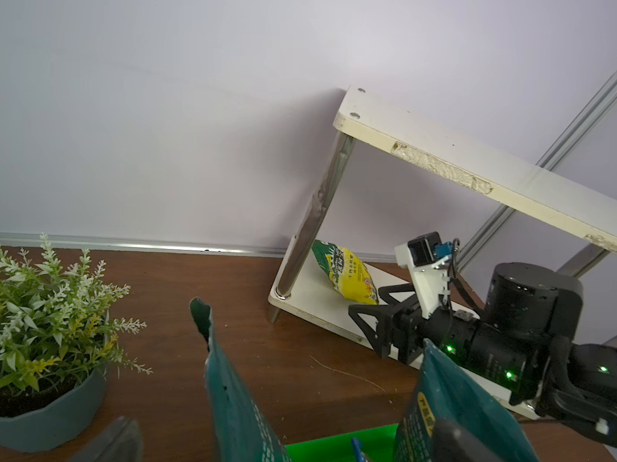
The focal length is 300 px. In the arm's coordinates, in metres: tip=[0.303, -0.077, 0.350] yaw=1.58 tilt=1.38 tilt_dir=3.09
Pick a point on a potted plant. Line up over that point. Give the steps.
Potted plant: at (23, 316)
Spot straight below the gripper: below the picture
Offset right in the picture ≈ -0.174 m
Offset up in the picture ≈ 0.118 m
Picture right, in the arm's axes = (cos(yaw), sin(yaw)) = (cos(1.58), sin(1.58)) = (-0.009, 1.000)
Picture up, in the arm's axes = (-sin(yaw), cos(yaw)) = (-1.000, -0.009)
Move = offset right · picture right + offset up · picture up = -0.174 · (-0.009, 1.000) + 0.118 · (-1.000, -0.009) = (-0.116, -0.175) m
New position = tip + move = (0.303, -0.077) + (-0.116, -0.175) = (0.187, -0.252) m
Length of the move = √((-0.116)² + (-0.175)²) = 0.210 m
Already lined up (within 0.02 m)? 0.210 ≥ 0.02, so no
